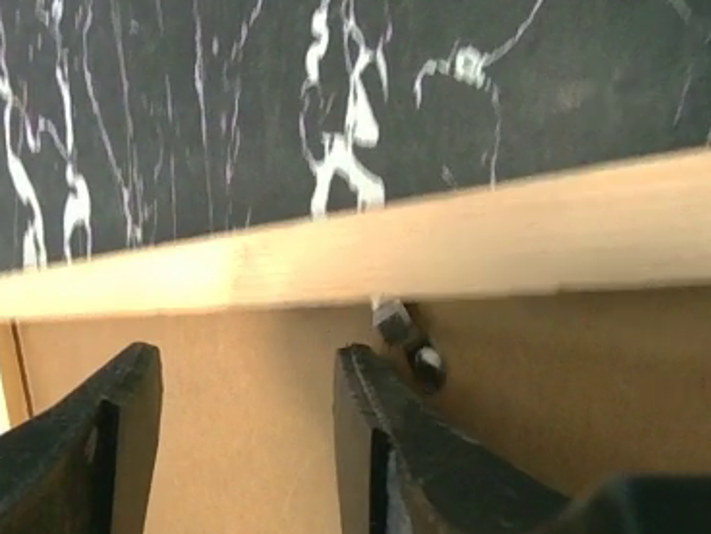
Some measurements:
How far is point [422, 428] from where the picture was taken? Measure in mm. It's about 101 millimeters away.
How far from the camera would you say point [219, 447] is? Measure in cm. Roughly 19.6 centimeters.
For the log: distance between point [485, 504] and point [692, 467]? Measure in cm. Somewhere around 4.7 centimeters.
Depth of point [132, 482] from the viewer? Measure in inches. Around 4.7 inches.
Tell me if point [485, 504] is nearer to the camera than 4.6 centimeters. no
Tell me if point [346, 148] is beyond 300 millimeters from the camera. no
